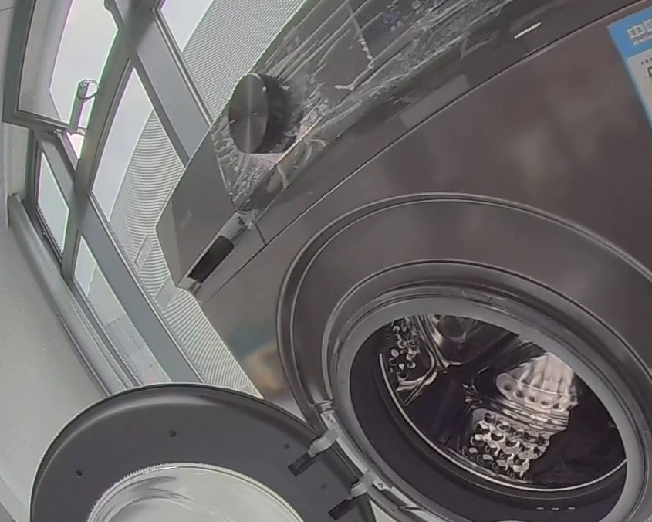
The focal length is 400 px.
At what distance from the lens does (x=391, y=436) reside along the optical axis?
45.1 centimetres

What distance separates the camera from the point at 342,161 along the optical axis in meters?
0.29

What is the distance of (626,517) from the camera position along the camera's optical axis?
0.23m

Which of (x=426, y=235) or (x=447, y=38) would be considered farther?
(x=426, y=235)

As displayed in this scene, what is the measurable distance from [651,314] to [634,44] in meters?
0.15

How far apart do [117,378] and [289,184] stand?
3.80m

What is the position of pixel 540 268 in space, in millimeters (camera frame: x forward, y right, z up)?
(225, 130, 0)

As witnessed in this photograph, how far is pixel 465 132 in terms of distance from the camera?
0.729ft

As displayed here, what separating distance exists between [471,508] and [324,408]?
0.22 m

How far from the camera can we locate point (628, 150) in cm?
16.3

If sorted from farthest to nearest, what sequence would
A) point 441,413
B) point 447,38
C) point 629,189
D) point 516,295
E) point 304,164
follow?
point 441,413, point 304,164, point 516,295, point 447,38, point 629,189

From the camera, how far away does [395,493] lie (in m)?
0.45

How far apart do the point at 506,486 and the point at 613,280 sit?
13.92 inches

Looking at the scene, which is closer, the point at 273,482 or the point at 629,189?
the point at 629,189

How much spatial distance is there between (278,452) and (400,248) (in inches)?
11.27

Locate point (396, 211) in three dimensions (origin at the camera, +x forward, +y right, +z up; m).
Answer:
(0.280, 0.047, 0.035)

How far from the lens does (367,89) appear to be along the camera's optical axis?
9.73 inches

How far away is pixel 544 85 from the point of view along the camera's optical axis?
0.599 feet

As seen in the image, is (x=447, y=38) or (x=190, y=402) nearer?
(x=447, y=38)

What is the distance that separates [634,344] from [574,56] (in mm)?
173

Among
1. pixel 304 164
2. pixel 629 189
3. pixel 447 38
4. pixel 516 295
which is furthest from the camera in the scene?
pixel 304 164

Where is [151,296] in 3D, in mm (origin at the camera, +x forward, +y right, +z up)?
(2625, -1118, -189)

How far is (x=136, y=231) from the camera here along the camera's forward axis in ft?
8.05
